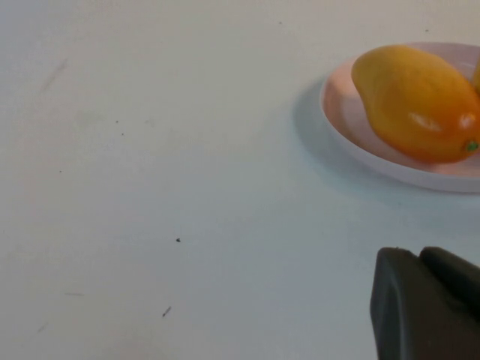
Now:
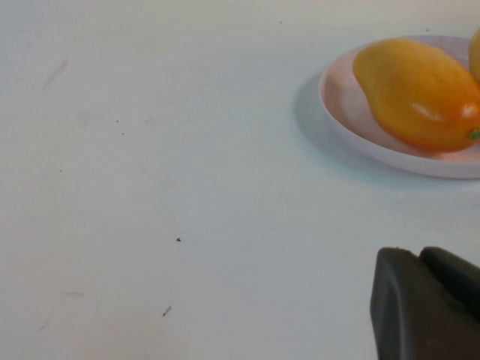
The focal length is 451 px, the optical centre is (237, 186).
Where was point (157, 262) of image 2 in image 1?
[156, 263]
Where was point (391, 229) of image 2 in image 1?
[387, 235]
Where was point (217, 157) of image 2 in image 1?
[216, 161]
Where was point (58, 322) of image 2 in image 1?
[57, 321]
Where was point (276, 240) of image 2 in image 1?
[273, 244]
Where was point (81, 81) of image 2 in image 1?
[81, 82]
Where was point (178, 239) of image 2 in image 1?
[178, 240]
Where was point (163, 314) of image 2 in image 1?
[163, 315]
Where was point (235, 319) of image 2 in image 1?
[232, 321]
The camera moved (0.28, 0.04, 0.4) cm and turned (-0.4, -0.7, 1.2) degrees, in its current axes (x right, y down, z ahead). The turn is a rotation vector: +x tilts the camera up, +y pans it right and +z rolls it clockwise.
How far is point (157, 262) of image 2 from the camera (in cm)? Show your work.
Same point in image 1: (156, 263)
Lens distortion: small
With the camera's turn undone = (156, 263) rotated by (0.4, 0.7, -1.2) degrees = (163, 261)
Shift in x = 163 - 157 = 6 px, too small to triangulate
Depth: about 28.8 cm
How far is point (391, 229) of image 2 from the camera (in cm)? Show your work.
Same point in image 1: (387, 235)
Lens distortion: small
With the camera's turn undone = (387, 235) rotated by (0.4, 0.7, -1.2) degrees = (394, 229)
Shift in x = 394 - 391 = 3 px, too small to triangulate
Depth: about 28.5 cm
